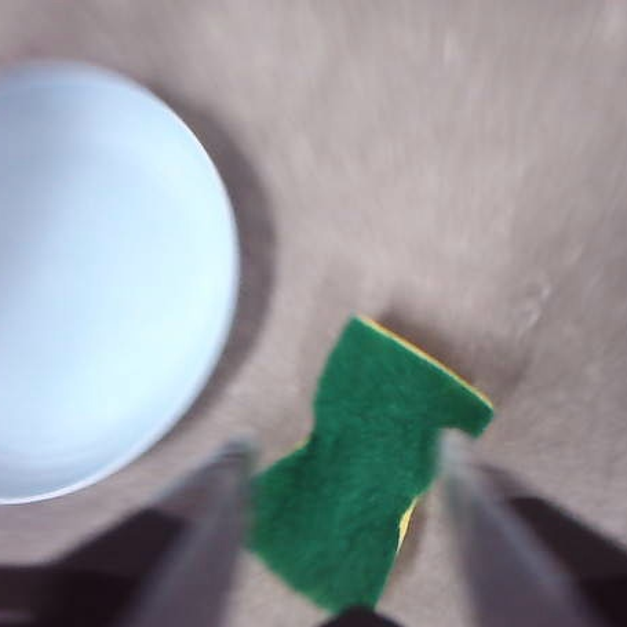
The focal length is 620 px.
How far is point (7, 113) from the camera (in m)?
0.32
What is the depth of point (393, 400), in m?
0.24
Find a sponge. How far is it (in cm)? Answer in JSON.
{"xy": [334, 503], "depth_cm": 23.7}
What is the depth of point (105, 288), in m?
0.30
